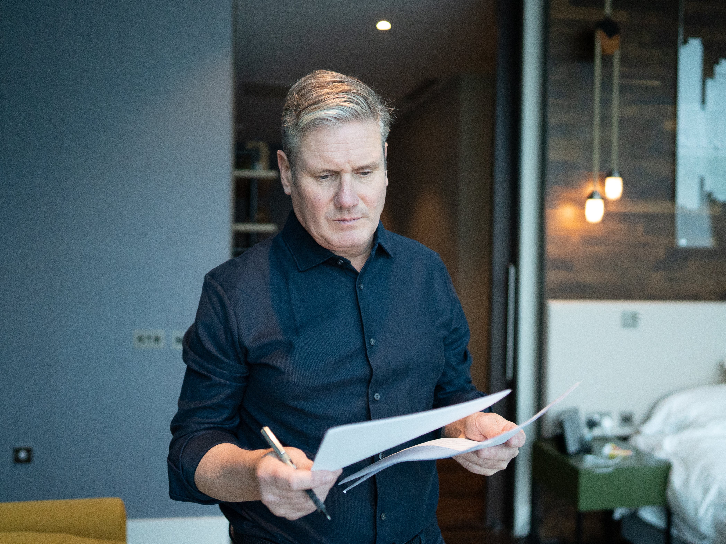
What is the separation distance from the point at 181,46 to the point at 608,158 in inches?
86.2

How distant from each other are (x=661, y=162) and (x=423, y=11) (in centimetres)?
158

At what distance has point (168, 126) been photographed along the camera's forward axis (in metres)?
3.15

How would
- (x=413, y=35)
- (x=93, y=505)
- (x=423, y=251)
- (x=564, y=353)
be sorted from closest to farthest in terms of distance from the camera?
(x=423, y=251) < (x=93, y=505) < (x=564, y=353) < (x=413, y=35)

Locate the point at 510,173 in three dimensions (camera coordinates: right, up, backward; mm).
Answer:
(769, 513, -3272)

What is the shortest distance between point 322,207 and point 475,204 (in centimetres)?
420

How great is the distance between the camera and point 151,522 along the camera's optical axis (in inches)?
123

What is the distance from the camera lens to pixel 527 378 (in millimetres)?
3186

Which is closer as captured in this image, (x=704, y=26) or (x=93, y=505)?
(x=93, y=505)

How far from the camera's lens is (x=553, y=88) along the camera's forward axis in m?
3.09

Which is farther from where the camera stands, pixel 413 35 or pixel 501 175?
pixel 413 35

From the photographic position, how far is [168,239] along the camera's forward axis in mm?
3145

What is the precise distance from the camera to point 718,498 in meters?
2.33

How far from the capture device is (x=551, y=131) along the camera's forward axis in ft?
10.2

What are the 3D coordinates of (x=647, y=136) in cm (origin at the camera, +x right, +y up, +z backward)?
(142, 68, -313)

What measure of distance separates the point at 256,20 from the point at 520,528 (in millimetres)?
3262

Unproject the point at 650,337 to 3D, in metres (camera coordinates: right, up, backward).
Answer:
(1.41, -0.32, -3.06)

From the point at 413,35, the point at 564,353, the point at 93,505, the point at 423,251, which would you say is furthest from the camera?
the point at 413,35

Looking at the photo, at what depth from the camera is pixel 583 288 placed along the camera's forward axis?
3.12 metres

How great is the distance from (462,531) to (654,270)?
1665 millimetres

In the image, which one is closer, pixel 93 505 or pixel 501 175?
pixel 93 505

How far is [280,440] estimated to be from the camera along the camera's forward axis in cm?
105

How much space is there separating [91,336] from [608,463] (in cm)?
245
